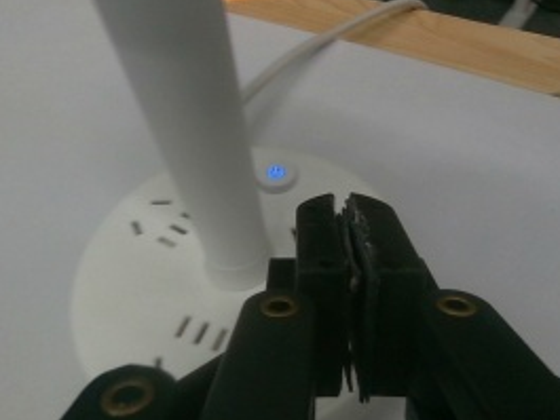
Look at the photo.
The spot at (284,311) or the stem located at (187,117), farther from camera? the stem located at (187,117)
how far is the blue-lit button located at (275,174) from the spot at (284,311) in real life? approx. 11.3 cm
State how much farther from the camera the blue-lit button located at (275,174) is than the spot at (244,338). approx. 11.5 cm
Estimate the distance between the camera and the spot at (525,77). approx. 28.9 cm
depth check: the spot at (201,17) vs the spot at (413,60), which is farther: the spot at (413,60)
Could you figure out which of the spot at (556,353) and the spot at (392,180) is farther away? the spot at (392,180)
